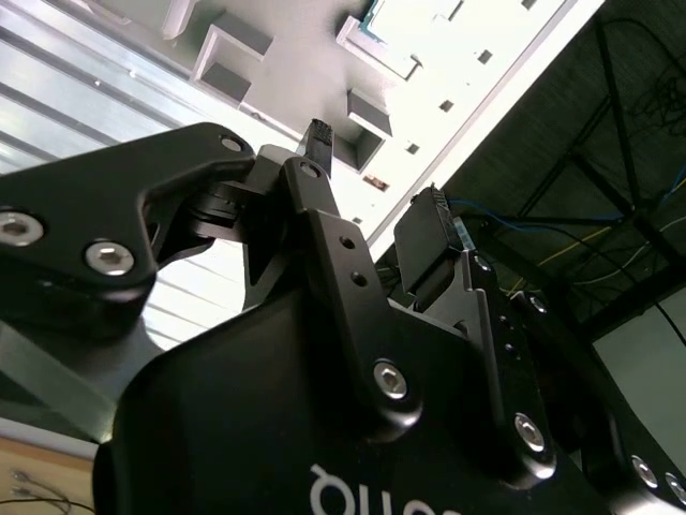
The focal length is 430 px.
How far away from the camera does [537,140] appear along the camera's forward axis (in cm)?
118.0

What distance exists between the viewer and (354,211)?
0.37m

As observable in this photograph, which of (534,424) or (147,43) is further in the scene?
(147,43)

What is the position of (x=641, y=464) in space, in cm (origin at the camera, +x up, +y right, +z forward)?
(-4.5, 6.4, 9.0)

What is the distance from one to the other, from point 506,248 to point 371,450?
1.42m

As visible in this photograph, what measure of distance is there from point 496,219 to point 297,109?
110.6 centimetres

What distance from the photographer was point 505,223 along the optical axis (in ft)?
4.06

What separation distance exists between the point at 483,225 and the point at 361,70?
1142mm

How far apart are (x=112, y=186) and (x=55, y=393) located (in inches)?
1.43

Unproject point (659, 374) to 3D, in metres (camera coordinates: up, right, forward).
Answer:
(-0.316, 0.841, 1.109)

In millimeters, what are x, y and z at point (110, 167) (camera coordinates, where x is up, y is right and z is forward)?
(17, -44, 81)

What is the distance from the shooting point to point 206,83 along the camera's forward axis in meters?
0.26

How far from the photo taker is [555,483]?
78 millimetres

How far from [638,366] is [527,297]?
131.1 cm

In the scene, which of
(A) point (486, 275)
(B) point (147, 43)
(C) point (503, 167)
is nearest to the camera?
(A) point (486, 275)

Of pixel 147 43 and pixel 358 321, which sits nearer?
pixel 358 321

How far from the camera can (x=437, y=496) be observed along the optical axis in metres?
0.07

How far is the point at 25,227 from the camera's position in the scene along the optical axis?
62mm

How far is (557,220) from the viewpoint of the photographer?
1.10 meters

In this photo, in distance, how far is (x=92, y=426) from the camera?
0.06 m

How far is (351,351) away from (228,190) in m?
0.06

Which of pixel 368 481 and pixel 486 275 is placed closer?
pixel 368 481

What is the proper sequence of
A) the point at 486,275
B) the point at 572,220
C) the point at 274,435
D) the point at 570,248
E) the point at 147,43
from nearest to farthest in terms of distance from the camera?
the point at 274,435
the point at 486,275
the point at 147,43
the point at 572,220
the point at 570,248
